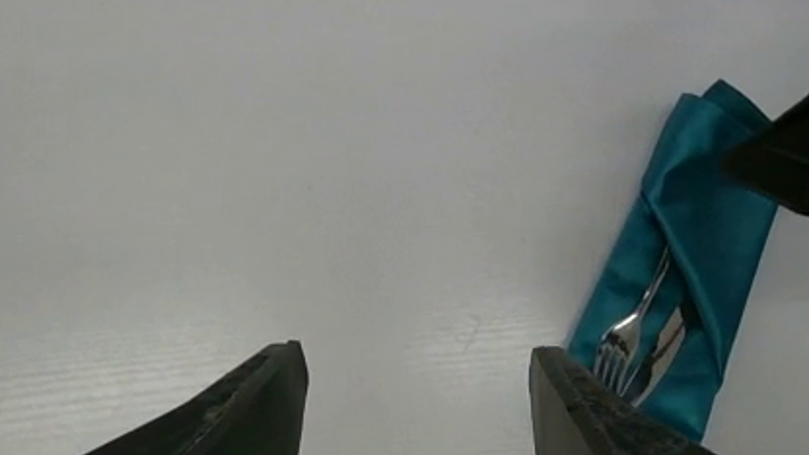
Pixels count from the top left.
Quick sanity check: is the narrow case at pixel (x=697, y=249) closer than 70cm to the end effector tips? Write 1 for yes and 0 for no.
1

